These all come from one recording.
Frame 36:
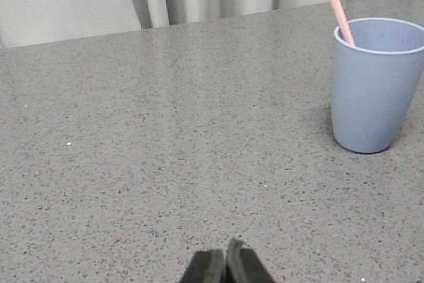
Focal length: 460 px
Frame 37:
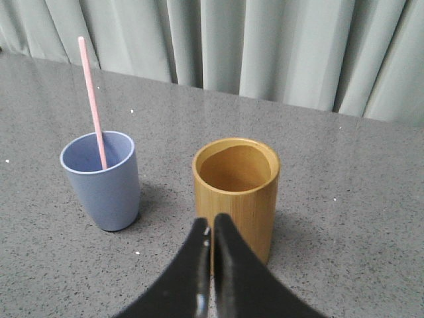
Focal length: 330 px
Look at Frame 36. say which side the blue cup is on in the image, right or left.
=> Right.
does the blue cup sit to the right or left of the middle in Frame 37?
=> Left.
